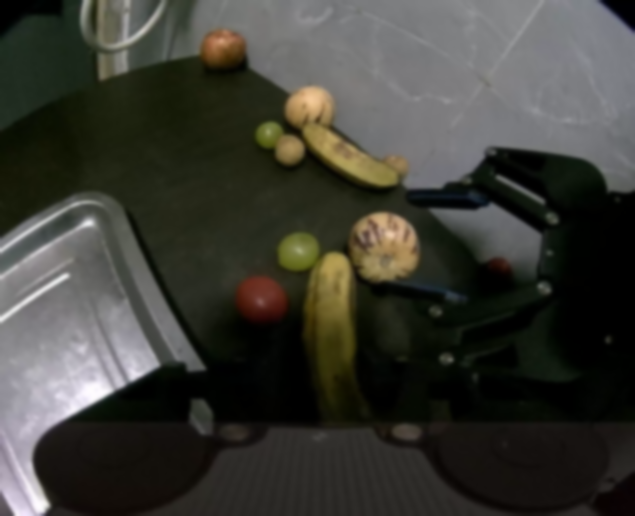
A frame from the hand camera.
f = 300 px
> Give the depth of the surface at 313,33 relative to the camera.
0.255 m
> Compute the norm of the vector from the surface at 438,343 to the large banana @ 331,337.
0.108 m
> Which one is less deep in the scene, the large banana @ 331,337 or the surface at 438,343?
the large banana @ 331,337
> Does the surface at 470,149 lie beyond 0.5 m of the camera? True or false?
false
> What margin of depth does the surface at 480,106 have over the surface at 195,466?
0.157 m
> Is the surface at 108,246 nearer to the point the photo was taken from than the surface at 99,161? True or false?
true
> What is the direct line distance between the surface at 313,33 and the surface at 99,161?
0.265 m
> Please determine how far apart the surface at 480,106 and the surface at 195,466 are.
0.292 m
